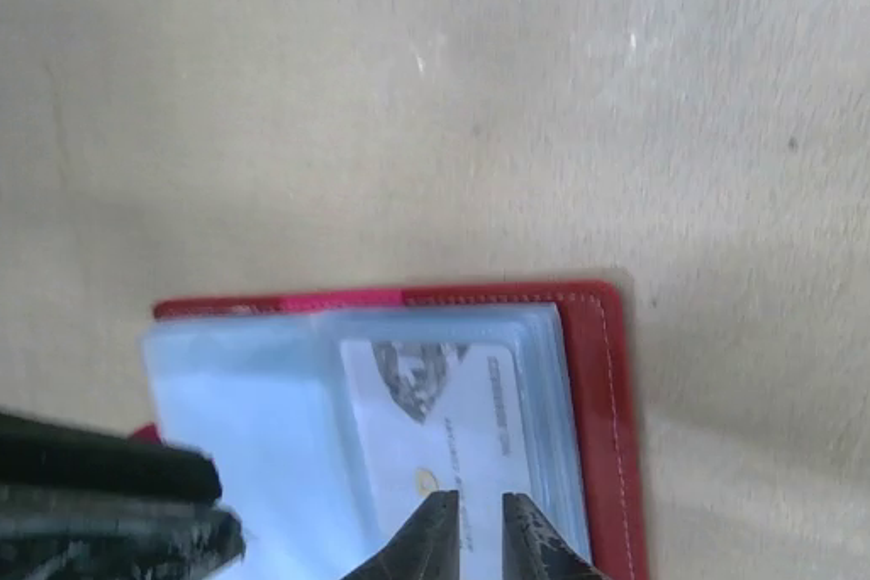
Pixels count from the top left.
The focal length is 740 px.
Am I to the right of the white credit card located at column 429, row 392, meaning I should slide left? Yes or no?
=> yes
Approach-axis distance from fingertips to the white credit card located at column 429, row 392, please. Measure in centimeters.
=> The white credit card located at column 429, row 392: 4.5 cm.
